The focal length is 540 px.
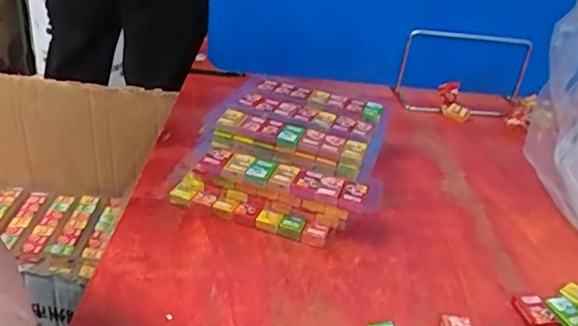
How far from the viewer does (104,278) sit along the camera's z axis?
0.322 metres

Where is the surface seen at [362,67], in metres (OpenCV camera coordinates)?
(0.087, -0.112, 0.633)

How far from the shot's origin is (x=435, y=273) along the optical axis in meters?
0.367

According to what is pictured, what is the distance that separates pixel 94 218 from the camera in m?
0.732

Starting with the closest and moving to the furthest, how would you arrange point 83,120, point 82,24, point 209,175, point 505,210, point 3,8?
point 209,175
point 505,210
point 83,120
point 82,24
point 3,8

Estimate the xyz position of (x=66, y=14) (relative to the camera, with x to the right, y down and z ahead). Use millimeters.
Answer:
(-452, -301, 1092)

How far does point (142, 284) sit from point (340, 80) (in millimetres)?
407

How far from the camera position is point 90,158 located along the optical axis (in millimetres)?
761

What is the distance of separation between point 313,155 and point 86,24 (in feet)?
2.848

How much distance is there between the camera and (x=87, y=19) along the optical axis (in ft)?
3.619

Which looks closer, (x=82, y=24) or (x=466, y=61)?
(x=466, y=61)

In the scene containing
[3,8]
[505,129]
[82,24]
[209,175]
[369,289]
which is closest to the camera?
[369,289]

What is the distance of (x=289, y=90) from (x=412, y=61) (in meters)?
0.215

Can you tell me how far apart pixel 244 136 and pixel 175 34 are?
557mm

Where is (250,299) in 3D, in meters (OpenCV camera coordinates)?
(-0.023, 0.082, 0.324)

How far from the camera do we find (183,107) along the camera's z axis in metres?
0.553

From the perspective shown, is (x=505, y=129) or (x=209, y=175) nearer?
(x=209, y=175)

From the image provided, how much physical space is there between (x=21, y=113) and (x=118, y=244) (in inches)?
18.30

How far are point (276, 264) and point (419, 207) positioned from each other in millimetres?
145

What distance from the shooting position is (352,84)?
0.655m

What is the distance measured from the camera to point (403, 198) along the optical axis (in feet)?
1.473

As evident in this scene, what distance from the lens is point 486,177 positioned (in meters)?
0.494

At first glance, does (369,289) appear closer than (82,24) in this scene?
Yes
